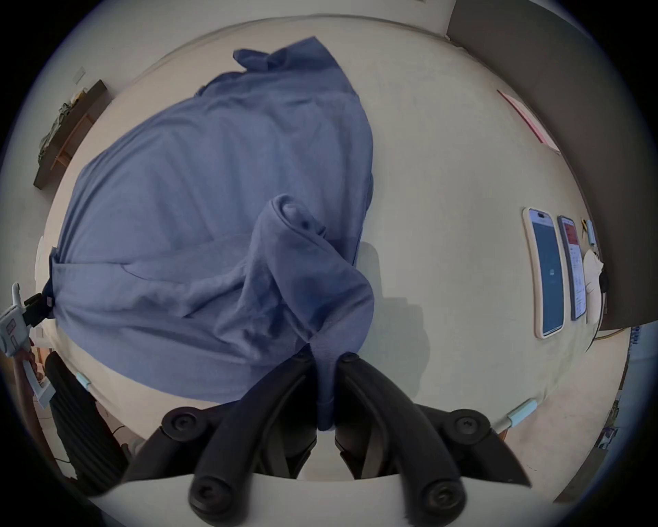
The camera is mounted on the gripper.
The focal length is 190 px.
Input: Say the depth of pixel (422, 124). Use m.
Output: Approximately 0.169 m.
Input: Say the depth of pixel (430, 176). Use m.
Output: Approximately 0.151 m.
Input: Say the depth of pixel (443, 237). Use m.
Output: Approximately 0.140 m.
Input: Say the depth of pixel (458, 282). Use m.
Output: Approximately 0.134 m.
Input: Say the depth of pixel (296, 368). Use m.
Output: Approximately 0.079 m.
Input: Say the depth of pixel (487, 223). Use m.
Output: Approximately 0.143 m.
